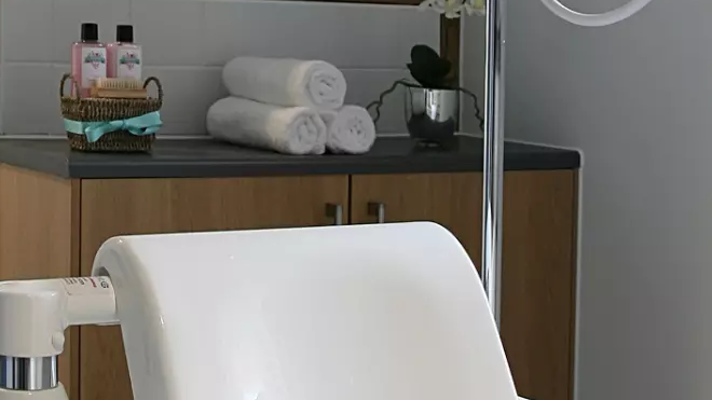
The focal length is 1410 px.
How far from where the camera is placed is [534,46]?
2955mm

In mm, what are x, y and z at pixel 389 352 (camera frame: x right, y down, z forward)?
(34, 152, 1432)

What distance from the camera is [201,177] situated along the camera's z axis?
2453 mm

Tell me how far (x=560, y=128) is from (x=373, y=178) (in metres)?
0.48

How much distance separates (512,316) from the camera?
8.98ft

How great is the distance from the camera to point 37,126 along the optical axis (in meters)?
2.78

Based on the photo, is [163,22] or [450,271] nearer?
[450,271]

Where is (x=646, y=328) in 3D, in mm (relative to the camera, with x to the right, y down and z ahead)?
(536, 236, 2655)

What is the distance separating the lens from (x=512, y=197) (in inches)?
107

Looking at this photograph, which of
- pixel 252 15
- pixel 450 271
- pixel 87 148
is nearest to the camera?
pixel 450 271

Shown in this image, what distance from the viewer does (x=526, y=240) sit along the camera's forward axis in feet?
9.01

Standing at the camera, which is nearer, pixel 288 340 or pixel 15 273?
pixel 288 340

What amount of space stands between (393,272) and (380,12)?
1702 millimetres

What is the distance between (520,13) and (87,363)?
3.94 ft

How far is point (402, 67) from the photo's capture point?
10.3ft

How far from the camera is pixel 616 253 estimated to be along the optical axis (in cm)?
273

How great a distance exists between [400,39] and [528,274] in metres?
0.67

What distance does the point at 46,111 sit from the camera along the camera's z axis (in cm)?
278

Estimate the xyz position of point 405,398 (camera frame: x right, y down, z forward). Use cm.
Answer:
(5, 20, 142)

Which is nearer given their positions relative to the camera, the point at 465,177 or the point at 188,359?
the point at 188,359

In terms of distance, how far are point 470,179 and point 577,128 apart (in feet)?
0.93

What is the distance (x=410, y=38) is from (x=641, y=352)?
896 millimetres

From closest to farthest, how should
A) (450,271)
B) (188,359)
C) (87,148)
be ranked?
(188,359) < (450,271) < (87,148)
